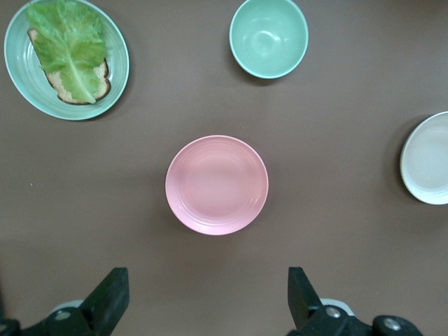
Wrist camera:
[request] Still short of the pink plate near <217, 185> after the jaws advance 200 mm straight ahead? Yes or no?
[reply] yes
